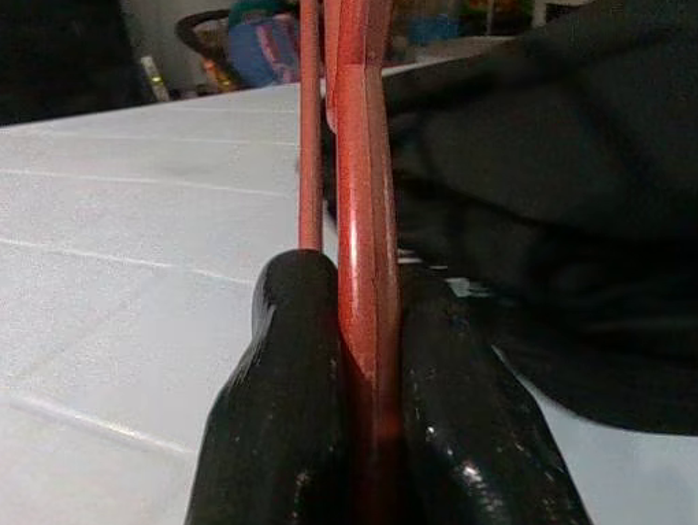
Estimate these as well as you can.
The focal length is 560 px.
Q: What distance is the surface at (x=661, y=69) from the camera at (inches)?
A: 8.4
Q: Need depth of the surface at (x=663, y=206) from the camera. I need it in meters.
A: 0.199
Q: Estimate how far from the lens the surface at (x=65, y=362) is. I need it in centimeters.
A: 26.9
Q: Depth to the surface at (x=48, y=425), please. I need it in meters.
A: 0.234
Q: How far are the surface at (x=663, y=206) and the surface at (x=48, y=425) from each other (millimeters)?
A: 257
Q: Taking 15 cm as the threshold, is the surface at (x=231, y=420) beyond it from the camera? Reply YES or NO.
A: NO
